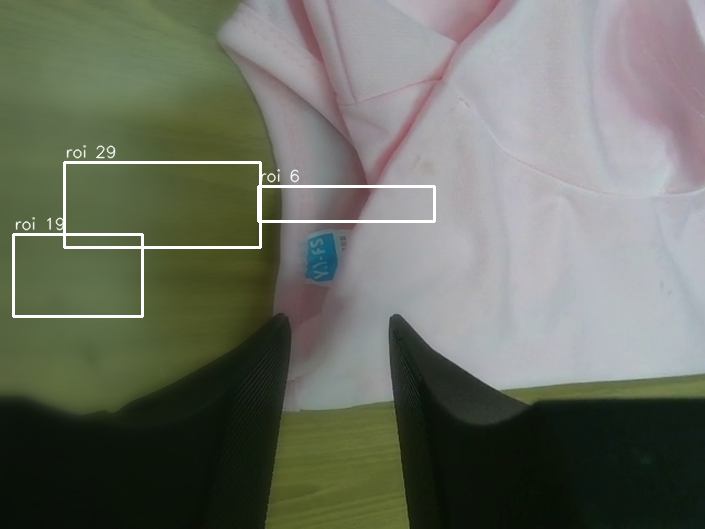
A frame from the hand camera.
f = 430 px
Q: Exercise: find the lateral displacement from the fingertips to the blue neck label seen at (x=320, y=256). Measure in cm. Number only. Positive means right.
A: -0.8
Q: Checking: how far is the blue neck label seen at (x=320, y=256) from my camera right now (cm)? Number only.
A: 17.6
